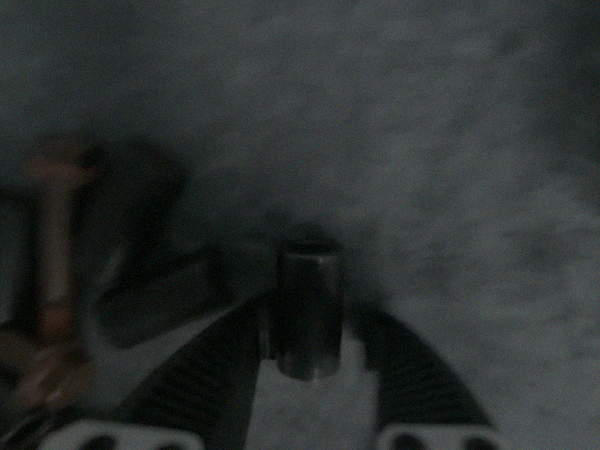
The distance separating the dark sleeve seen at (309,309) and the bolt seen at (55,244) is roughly 0.077 m.
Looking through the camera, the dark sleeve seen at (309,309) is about 0.105 m away.
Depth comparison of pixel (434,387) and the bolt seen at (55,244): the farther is the bolt seen at (55,244).
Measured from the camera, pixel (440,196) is 0.110 m away.
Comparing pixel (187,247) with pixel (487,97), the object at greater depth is pixel (187,247).
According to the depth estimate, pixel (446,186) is 0.109 m from the camera.
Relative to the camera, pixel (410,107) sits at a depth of 0.105 m.
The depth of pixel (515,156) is 0.105 m.
